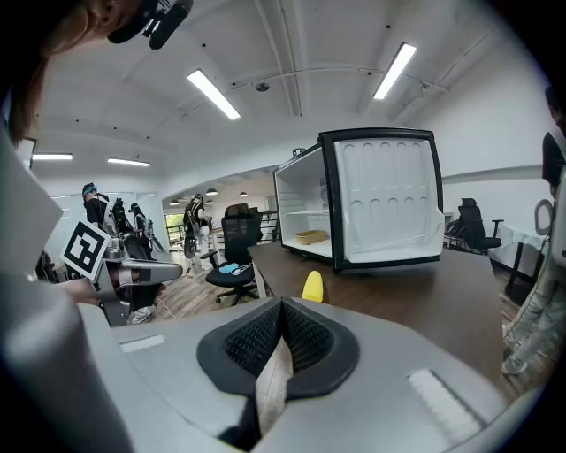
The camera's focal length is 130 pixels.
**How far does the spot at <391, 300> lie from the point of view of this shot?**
Approx. 266 millimeters

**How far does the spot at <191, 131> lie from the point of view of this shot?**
Approx. 3007 millimeters

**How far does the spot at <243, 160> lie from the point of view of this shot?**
Approx. 3349 millimeters

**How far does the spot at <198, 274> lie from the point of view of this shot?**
Approx. 2411 millimeters

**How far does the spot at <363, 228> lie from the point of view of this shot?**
Approx. 404 millimeters

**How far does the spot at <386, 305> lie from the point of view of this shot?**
Approx. 256 millimeters

